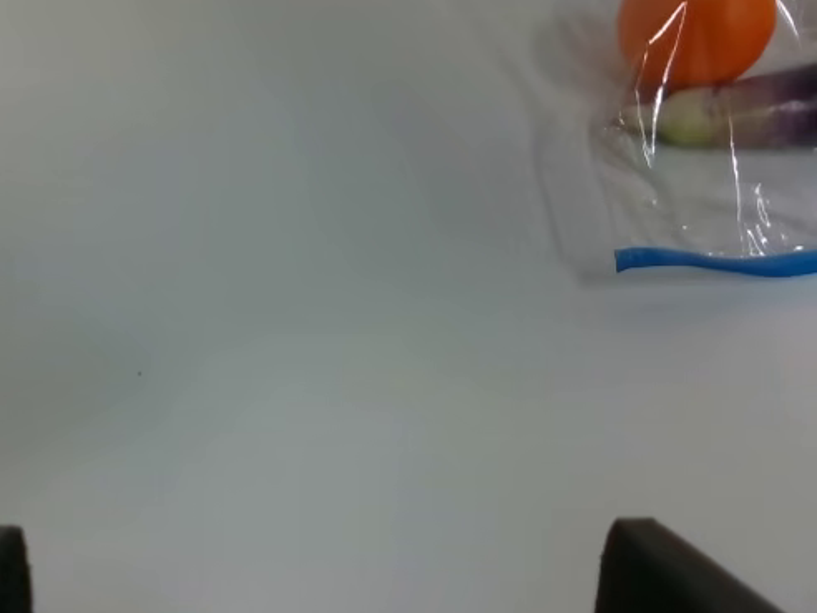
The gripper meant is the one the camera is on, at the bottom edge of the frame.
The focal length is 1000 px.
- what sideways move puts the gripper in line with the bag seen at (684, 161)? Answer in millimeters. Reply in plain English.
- Should be 182 mm to the right.
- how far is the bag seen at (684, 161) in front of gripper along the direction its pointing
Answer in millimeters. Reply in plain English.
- Roughly 370 mm.
